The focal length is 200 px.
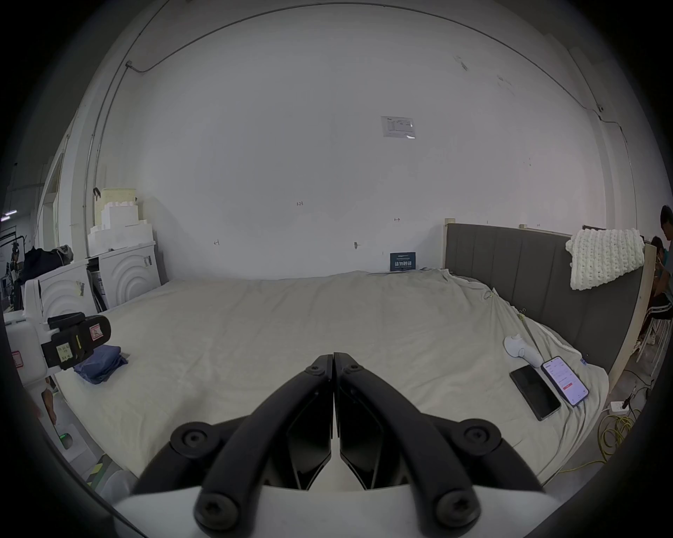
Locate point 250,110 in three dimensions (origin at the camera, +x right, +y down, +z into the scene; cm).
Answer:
(-61.0, -112.8, 102.8)

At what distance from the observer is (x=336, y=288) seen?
0.982 meters

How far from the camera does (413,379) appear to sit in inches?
14.73

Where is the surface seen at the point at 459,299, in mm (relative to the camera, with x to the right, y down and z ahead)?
(477, 119, 680)

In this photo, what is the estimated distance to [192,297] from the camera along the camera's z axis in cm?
88.3

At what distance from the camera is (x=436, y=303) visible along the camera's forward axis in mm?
689

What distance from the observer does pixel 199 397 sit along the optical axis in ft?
1.021

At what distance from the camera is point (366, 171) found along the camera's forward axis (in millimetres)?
1143

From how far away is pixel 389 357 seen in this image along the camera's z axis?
454 millimetres

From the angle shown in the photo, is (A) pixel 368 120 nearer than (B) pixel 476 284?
No

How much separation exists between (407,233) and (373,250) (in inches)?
10.14

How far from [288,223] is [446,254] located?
1019 millimetres

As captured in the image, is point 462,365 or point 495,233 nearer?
point 462,365

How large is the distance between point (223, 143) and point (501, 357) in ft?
5.968

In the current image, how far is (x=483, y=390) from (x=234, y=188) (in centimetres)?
155.8

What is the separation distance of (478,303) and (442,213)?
775mm

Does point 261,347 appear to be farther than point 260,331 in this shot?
No

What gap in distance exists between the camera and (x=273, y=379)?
0.398m

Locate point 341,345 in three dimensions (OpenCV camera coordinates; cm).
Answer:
(1.2, 20.8, 52.2)

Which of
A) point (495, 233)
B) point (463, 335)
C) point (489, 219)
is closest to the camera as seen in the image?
point (463, 335)

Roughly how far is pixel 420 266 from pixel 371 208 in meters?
0.509

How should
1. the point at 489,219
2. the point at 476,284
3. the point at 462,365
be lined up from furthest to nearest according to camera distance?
the point at 489,219 → the point at 476,284 → the point at 462,365

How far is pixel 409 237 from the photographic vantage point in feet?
4.044
